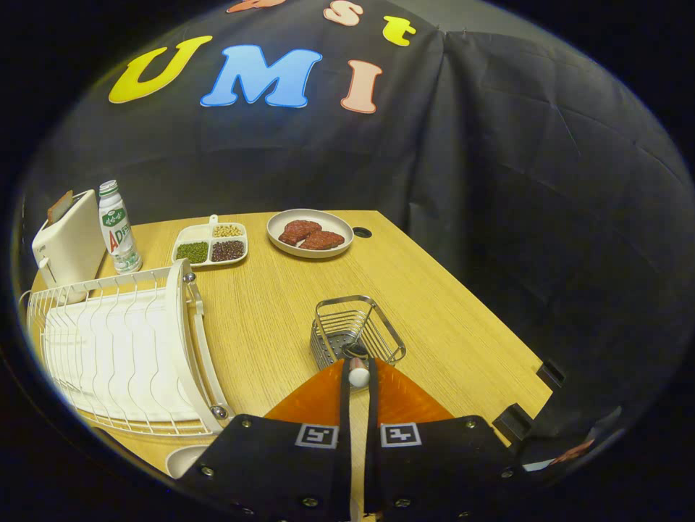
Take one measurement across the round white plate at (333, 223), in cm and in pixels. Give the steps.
True size ~ 21.2 cm
Edge pixels: (267, 228), (353, 239)
Apparent size = sqrt((353 - 267)**2 + (239 - 228)**2) = 87 px
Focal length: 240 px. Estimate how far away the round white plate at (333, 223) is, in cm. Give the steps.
Depth = focal length * true size / apparent size = 240 * 21.2 / 87 = 58.5 cm
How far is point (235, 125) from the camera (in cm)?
49.5
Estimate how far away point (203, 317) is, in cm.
30.3
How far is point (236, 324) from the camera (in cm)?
31.3
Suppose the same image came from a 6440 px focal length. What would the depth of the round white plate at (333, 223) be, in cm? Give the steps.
Depth = focal length * true size / apparent size = 6440 * 21.2 / 87 = 1569.3 cm
